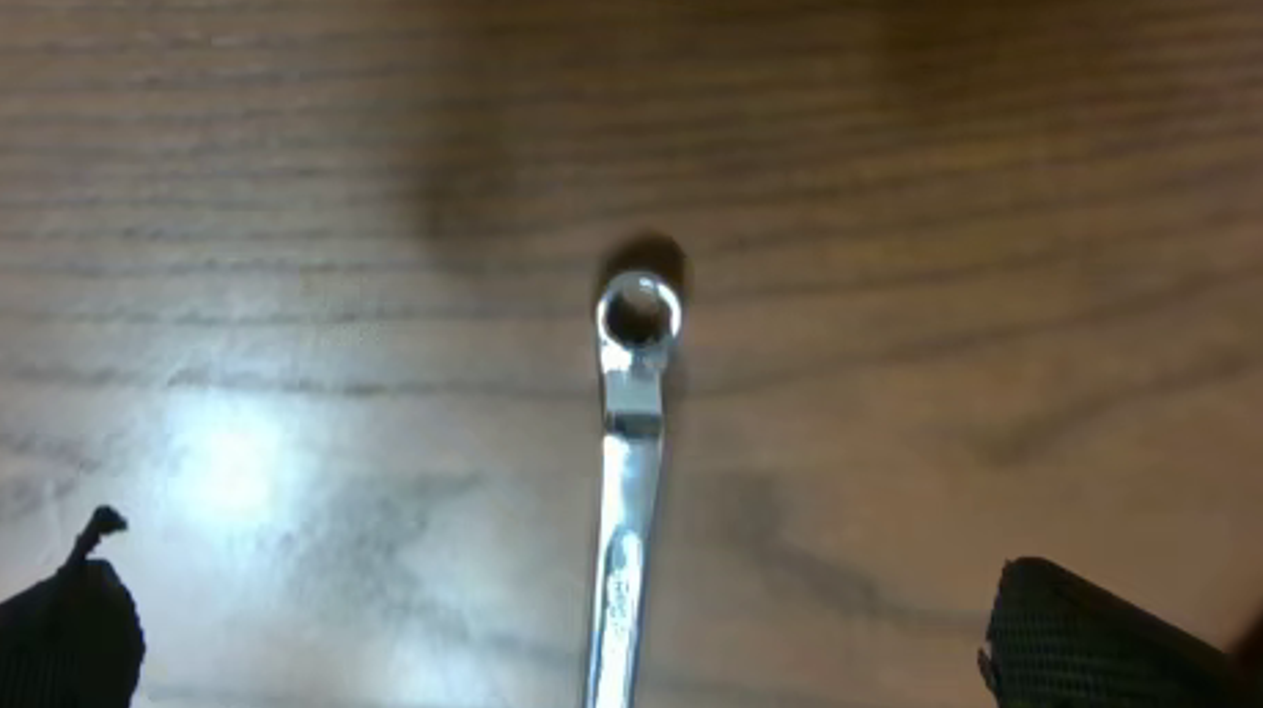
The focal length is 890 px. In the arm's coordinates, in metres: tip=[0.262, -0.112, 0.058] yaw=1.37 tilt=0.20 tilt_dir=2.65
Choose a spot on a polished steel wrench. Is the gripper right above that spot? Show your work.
Polished steel wrench: pixel (638, 314)
Going straight down, the gripper lands at: (533, 404)
Offset right in the picture ≈ 0.019 m
Offset up in the picture ≈ 0.018 m
Picture right, in the arm's axes = (cos(yaw), sin(yaw)) = (cos(1.37), sin(1.37)) = (0.199, 0.980)
Picture up, in the arm's axes = (-sin(yaw), cos(yaw)) = (-0.980, 0.199)
Move = offset right × picture right + offset up × picture up = 0.019 × (0.199, 0.980) + 0.018 × (-0.980, 0.199) = (-0.014, 0.022) m
Target = tip + move = (0.262, -0.112) + (-0.014, 0.022) = (0.248, -0.090) m
Distance to move = √((-0.014)² + 0.022²) = 0.026 m
Lined up (within 0.02 m)? 0.026 ≥ 0.02, so no
